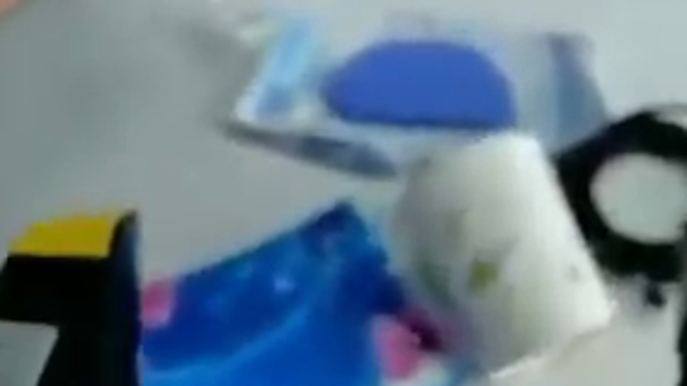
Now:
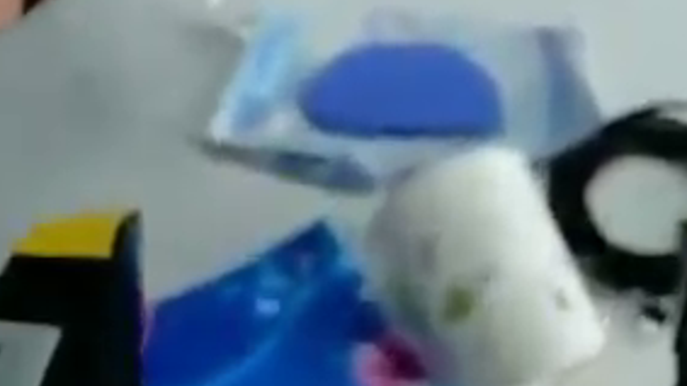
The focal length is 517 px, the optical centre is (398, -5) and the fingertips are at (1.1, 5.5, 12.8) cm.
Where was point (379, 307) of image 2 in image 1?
[400, 282]
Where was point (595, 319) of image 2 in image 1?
[604, 295]
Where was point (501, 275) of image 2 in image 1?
[519, 249]
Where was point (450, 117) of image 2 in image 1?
[466, 111]
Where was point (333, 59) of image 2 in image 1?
[355, 54]
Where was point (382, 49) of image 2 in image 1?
[402, 46]
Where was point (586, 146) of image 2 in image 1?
[589, 145]
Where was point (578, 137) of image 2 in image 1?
[585, 134]
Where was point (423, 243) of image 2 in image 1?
[449, 219]
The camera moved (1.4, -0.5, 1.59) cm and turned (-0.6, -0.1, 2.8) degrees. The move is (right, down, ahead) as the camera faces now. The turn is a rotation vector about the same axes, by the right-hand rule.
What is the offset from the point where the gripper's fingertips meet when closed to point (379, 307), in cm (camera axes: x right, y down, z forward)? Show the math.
In image 1: (400, 282)
Lens distortion: too large to triangulate
Estimated depth ≈ 16.9 cm
Right of the camera ≈ -0.7 cm
Down from the camera ≈ 11.8 cm
Offset = (right, down, depth) − fingertips = (-0.7, 11.8, 16.9) − (1.1, 5.5, 12.8) = (-1.8, 6.3, 4.1) cm
Between the fingers? no
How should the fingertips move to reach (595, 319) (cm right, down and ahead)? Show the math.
In image 1: (604, 295)
Lens distortion: too large to triangulate
Estimated depth ≈ 13.8 cm
Right of the camera ≈ 6.6 cm
Down from the camera ≈ 10.8 cm
Offset = (right, down, depth) − fingertips = (6.6, 10.8, 13.8) − (1.1, 5.5, 12.8) = (5.5, 5.3, 1.0) cm
Between the fingers? no
